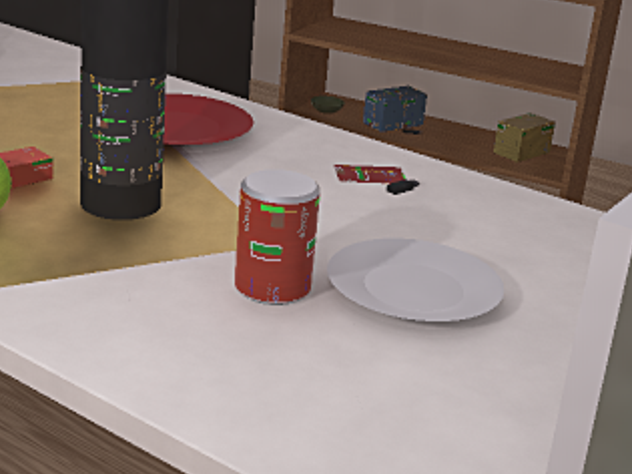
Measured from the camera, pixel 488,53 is 237.6 cm away.
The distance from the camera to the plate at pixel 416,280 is 106.5 cm.
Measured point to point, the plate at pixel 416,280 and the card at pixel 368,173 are 28.8 cm apart.
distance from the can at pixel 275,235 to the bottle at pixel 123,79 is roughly 24.8 cm
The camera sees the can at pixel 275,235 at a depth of 96.7 cm.
